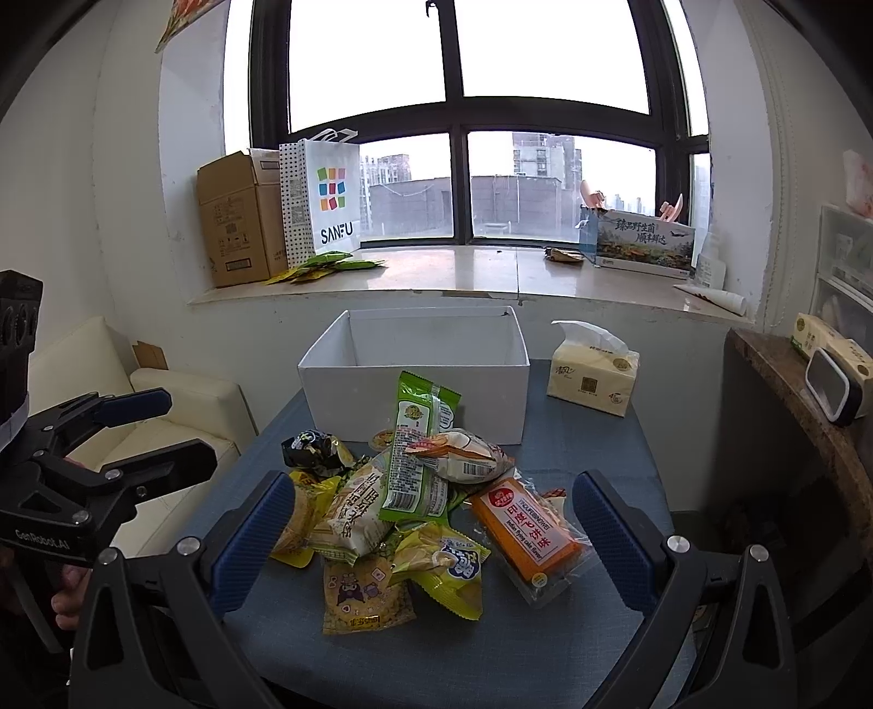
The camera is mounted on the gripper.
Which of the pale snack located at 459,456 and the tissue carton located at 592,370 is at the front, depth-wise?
pale snack
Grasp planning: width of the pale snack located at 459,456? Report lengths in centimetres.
4.5
